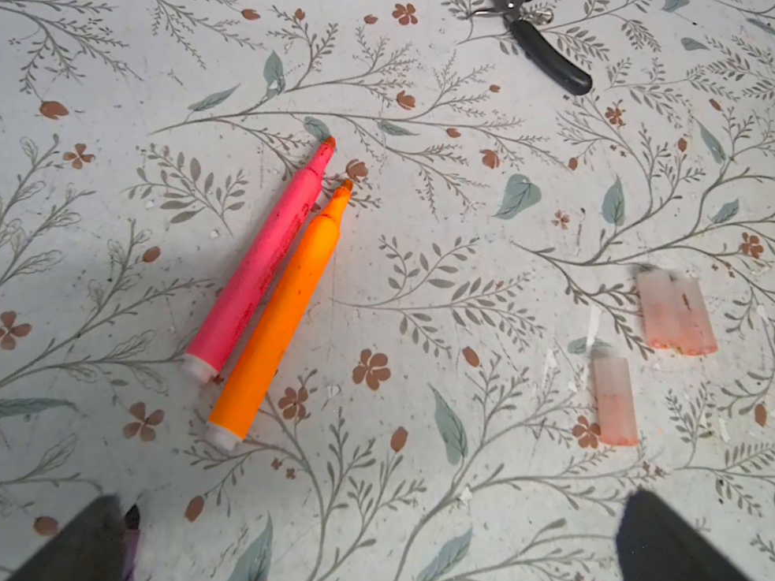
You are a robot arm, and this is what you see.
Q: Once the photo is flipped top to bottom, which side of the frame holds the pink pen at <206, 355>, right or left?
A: left
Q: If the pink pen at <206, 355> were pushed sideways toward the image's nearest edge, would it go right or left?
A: left
